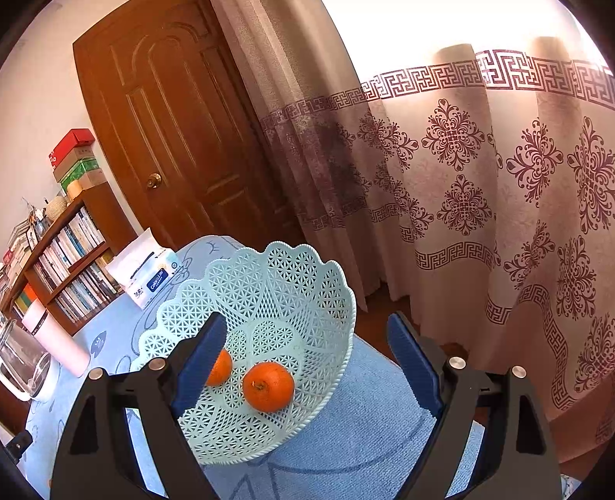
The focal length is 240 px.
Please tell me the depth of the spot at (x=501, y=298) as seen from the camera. about 11.9 inches
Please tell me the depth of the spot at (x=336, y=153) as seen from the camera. about 28.1 inches
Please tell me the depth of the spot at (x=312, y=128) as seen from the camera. about 25.7 inches
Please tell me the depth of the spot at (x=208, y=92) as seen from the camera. about 34.0 inches
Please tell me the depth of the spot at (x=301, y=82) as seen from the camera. about 23.2 inches
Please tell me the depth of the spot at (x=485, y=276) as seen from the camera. about 18.3 inches
